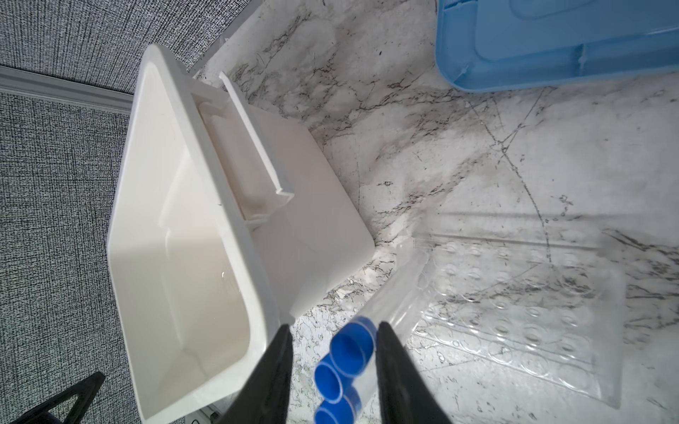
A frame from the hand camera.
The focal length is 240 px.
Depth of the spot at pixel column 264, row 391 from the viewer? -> 0.063 m
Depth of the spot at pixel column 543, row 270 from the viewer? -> 0.178 m
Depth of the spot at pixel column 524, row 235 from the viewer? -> 0.183 m
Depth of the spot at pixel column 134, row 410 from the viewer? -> 0.620 m
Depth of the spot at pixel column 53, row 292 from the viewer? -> 0.536 m
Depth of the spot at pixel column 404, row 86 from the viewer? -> 0.234 m
